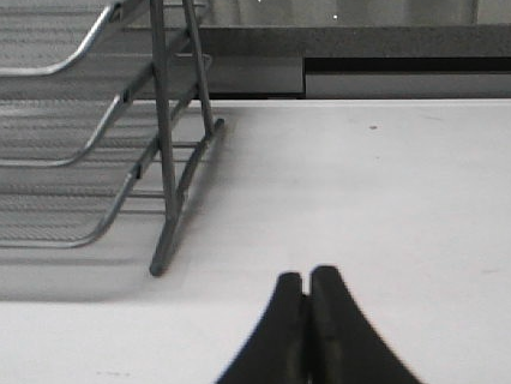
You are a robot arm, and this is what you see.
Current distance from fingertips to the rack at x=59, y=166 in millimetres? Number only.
304
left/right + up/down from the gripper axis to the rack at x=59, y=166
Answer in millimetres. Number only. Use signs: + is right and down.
[-158, 69]
